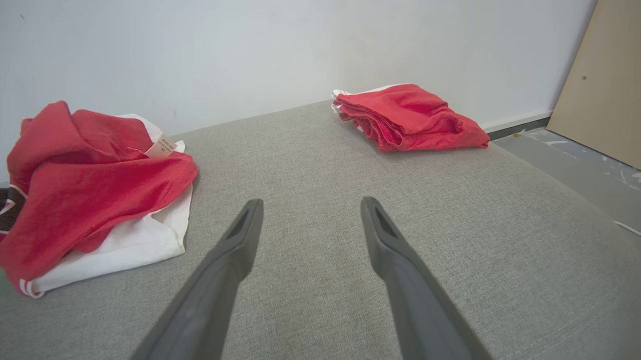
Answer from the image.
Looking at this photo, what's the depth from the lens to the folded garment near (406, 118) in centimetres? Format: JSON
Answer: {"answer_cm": 28.1}
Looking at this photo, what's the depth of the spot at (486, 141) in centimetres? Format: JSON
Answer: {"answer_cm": 30.9}
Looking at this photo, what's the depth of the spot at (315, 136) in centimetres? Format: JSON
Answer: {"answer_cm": 35.4}
